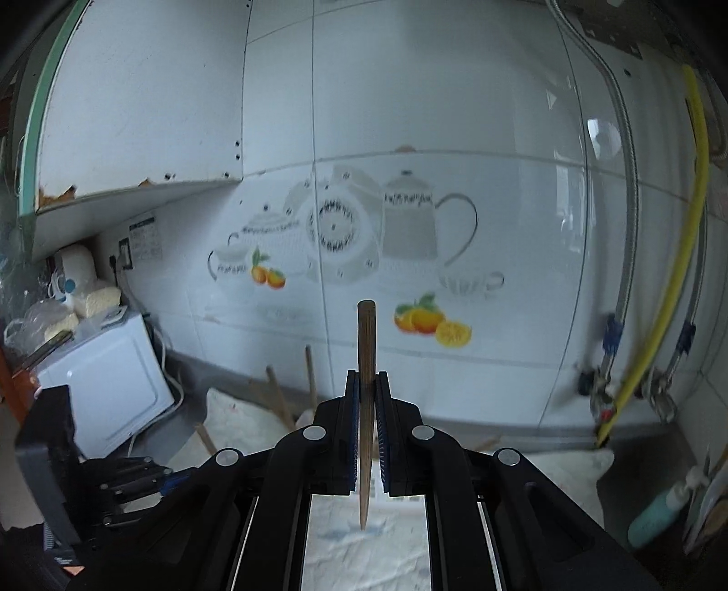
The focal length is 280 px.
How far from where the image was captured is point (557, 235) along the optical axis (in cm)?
25.1

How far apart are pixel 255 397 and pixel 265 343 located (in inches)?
4.60

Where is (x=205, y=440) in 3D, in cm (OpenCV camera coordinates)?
(-31.6, 26.4, 45.6)

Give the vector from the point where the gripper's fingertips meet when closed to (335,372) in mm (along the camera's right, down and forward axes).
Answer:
(-44, 62, 298)

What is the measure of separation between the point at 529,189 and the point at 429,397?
0.999 feet

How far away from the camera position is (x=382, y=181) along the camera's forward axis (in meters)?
0.300

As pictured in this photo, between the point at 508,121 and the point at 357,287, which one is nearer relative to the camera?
the point at 508,121

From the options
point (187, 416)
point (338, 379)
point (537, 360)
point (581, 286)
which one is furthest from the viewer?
point (187, 416)

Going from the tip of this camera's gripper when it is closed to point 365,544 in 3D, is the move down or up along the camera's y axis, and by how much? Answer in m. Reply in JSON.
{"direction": "down", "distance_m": 0.293}

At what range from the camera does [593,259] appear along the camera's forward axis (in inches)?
9.47

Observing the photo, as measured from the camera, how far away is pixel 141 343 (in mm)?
474

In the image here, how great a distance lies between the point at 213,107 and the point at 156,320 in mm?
562

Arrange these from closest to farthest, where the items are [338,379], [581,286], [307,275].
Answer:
[581,286], [307,275], [338,379]

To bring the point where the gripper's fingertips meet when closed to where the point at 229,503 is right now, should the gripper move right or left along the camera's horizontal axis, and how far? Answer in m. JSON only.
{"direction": "left", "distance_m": 0.031}

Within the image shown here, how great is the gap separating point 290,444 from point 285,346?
389mm

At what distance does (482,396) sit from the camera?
1.162 feet

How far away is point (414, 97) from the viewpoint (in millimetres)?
248

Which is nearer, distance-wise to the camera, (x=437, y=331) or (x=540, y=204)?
(x=540, y=204)

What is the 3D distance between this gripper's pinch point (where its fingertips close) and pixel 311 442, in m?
0.060

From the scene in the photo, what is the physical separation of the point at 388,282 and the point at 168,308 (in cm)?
53.3

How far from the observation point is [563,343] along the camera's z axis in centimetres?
28.7

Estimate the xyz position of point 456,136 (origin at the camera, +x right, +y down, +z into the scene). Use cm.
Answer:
(10.2, -19.0, 25.3)

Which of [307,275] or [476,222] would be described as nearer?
[476,222]

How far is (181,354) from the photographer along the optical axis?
58.7 centimetres

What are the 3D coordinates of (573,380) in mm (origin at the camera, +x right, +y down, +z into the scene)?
(288, 98, 296)

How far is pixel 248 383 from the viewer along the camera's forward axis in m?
0.493

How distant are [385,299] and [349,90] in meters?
0.274
